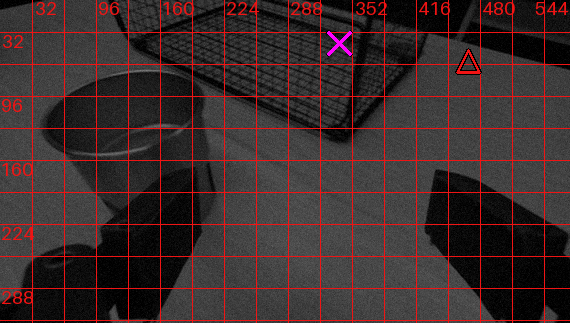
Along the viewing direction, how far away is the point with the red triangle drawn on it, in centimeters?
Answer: 39.0cm
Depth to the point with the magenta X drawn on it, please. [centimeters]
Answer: 41.2cm
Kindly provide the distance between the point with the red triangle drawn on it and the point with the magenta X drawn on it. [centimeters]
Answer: 17.4cm
